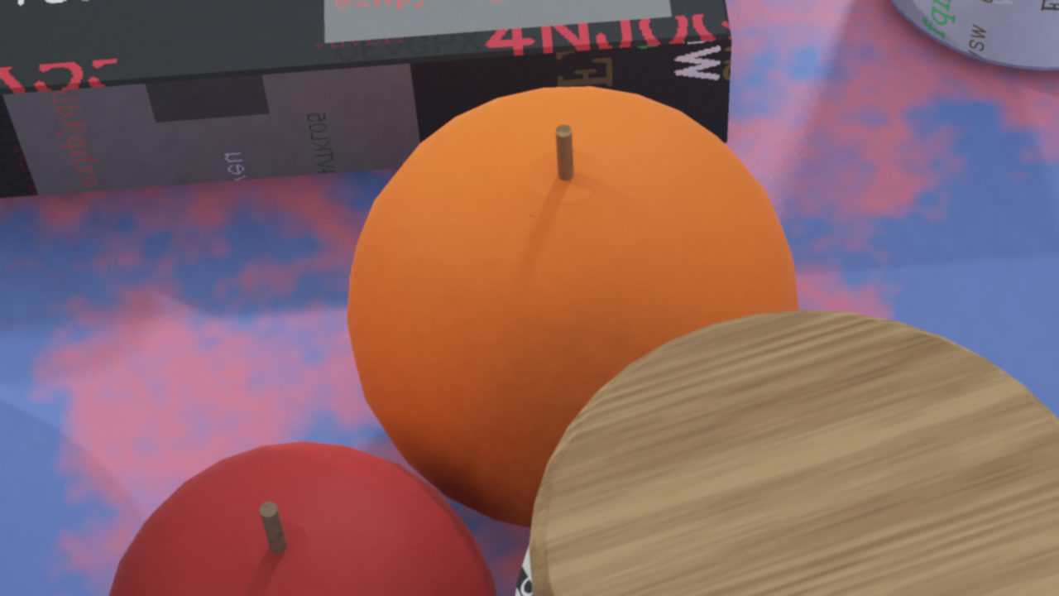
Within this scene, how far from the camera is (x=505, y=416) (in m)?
0.321

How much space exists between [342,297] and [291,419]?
0.094ft

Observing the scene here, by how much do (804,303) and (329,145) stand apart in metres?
0.097

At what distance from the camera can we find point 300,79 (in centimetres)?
39.7

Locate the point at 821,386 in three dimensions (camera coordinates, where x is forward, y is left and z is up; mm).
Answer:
(242, -34, -10)

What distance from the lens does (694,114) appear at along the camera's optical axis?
1.349ft

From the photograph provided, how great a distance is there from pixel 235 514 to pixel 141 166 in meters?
0.125

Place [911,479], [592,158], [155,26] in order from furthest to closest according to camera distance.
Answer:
[155,26] > [592,158] > [911,479]

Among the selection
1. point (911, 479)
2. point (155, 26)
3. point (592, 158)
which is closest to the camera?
point (911, 479)

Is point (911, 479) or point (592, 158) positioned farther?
point (592, 158)

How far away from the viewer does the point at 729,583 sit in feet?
0.746

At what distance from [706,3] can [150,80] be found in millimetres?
106

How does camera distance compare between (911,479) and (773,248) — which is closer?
(911,479)

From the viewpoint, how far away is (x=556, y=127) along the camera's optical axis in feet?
1.092

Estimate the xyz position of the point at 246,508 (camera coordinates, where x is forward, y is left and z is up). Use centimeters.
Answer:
(30.8, 4.1, -3.1)

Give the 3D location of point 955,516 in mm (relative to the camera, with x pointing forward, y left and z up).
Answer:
(231, -47, -24)

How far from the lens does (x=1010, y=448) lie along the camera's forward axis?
0.236m

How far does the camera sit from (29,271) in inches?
16.05

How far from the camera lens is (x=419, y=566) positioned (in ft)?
1.003

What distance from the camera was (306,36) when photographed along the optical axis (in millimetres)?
400

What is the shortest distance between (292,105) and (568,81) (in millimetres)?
53

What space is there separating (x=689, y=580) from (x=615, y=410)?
0.078 feet

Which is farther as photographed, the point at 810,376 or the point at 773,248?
the point at 773,248
